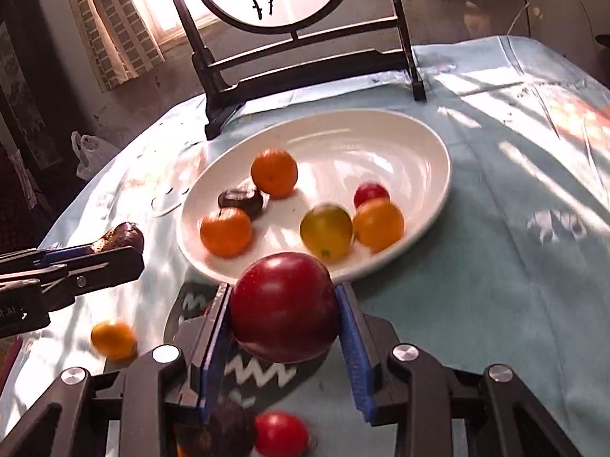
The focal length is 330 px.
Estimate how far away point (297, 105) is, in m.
0.512
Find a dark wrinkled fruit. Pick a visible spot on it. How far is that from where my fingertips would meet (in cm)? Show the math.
Where the fingertips would meet: at (290, 299), depth: about 12.9 cm
Dark wrinkled fruit: at (249, 200), depth: about 30.3 cm
Ahead = object depth - fingertip depth = 30.3 - 12.9 = 17.4 cm
Right of the fingertips: about -3.7 cm
Down from the fingertips: about -4.5 cm
Total distance = sqrt(ahead^2 + right^2 + down^2) = sqrt(17.4^2 + (-3.7)^2 + (-4.5)^2) = 18.3 cm
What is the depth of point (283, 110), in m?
0.516
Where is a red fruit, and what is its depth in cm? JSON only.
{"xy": [284, 307], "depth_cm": 10.0}
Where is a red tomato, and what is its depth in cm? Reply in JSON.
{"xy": [281, 434], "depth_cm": 13.7}
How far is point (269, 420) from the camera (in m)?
0.144
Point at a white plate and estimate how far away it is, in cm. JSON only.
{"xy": [340, 150], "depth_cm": 35.4}
